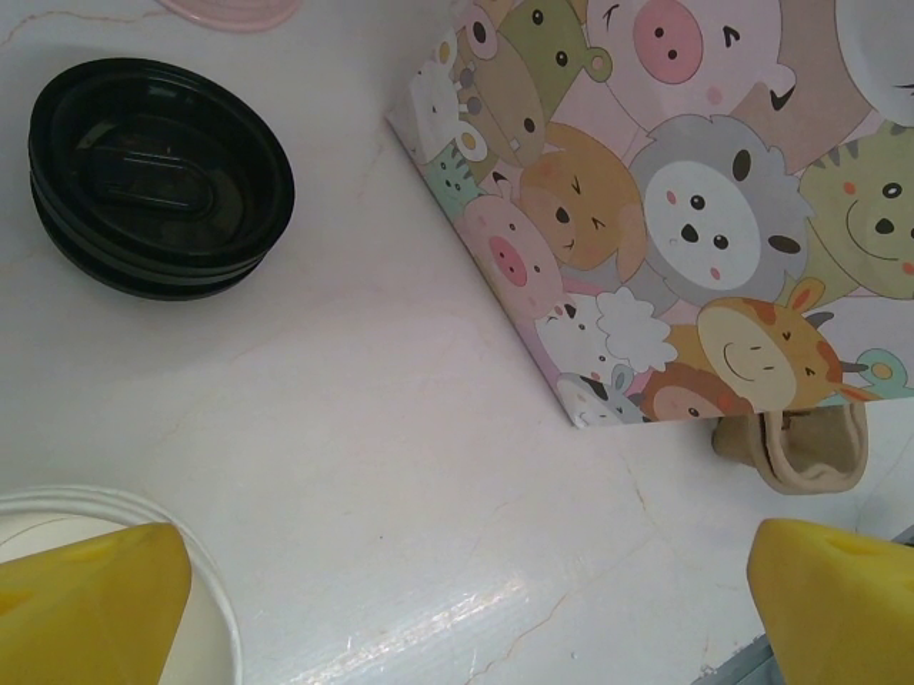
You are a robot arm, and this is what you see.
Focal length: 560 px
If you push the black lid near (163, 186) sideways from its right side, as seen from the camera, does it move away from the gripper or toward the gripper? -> away from the gripper
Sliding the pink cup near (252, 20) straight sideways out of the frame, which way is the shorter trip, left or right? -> left
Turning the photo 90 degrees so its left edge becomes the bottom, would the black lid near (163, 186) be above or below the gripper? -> below
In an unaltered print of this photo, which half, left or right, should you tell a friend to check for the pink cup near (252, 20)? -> left
